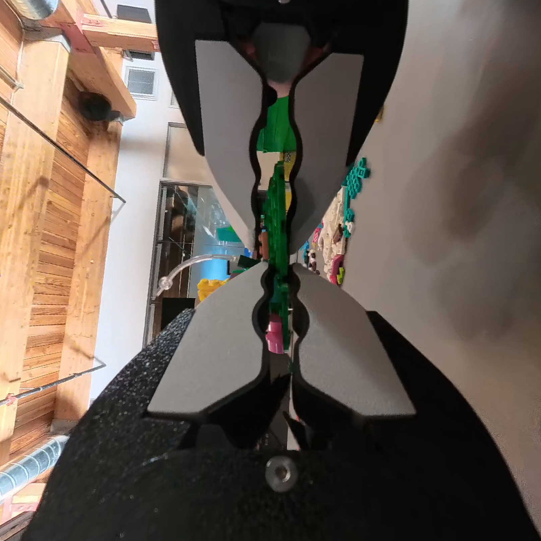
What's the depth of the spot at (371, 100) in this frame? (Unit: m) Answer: 0.116 metres
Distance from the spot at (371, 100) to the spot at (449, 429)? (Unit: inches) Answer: 4.8 inches
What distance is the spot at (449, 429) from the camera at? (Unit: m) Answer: 0.057 metres
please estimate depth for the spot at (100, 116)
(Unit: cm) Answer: 397.5 centimetres
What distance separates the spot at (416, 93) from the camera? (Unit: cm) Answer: 16.9 centimetres
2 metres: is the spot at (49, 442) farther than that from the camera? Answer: yep
